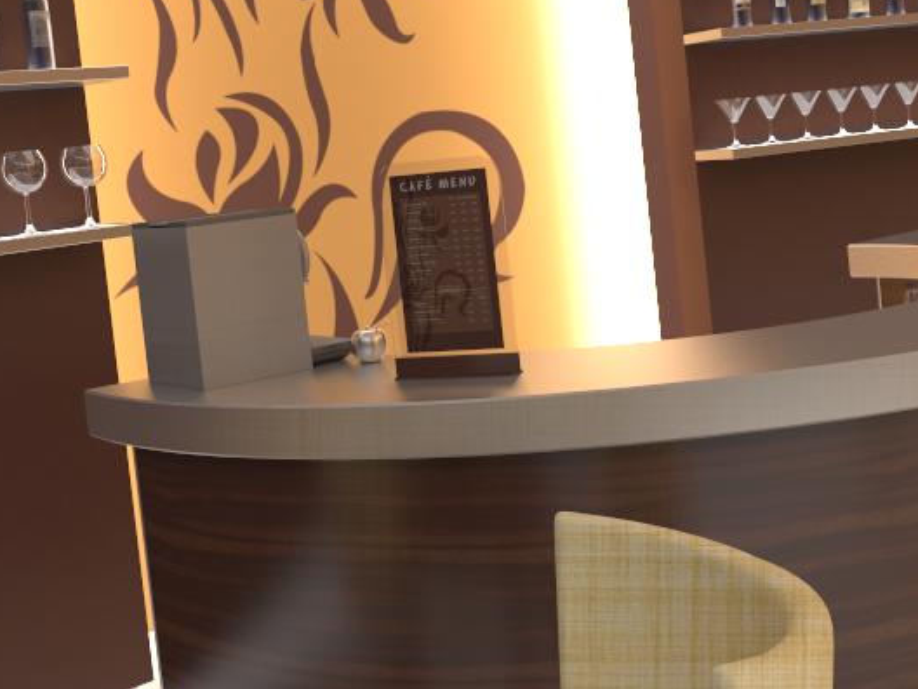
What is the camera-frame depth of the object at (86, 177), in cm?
416.9
